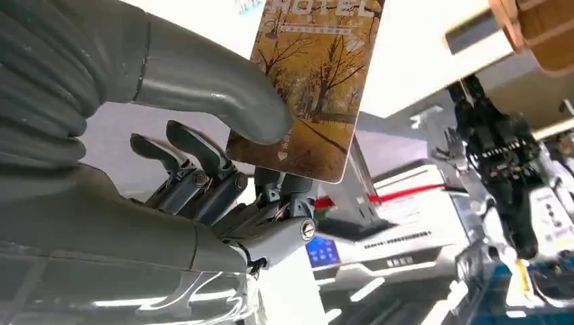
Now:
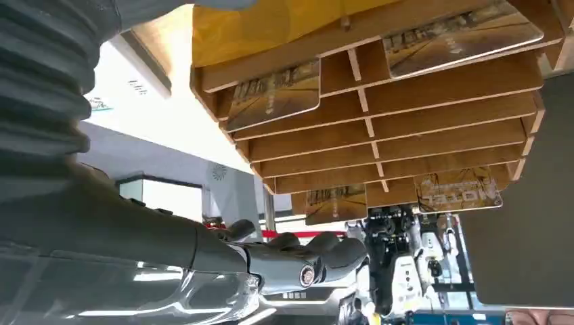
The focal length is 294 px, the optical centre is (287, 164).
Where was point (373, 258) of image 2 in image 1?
[499, 199]
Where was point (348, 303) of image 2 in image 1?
[465, 259]
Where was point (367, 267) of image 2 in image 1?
[494, 210]
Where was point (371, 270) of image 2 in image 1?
[500, 212]
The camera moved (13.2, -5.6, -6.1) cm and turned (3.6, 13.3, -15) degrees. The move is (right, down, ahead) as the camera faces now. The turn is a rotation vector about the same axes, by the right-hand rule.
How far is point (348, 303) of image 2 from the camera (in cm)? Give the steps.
In image 1: (465, 259)
Lens distortion: small
Without the rotation = (465, 259) rotated by (-3.6, -13.3, 15) degrees = (356, 302)
Parallax in x = 356 - 348 = 8 px, too small to triangulate
Depth ≈ 496.4 cm
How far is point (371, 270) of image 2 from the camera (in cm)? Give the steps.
In image 1: (500, 212)
Lens distortion: small
Without the rotation = (500, 212) rotated by (-3.6, -13.3, 15) degrees = (394, 264)
Parallax in x = 394 - 371 = 23 px
Pixels from centre = 394 - 287 = 107 px
Depth = (focal length * move right - pixels from centre * move ahead) / parallax = (294 * 13.2 - 107 * (-6.1)) / 23 = (3880.8 - (-652.7)) / 23 = 4533.5 / 23 = 197.1 cm
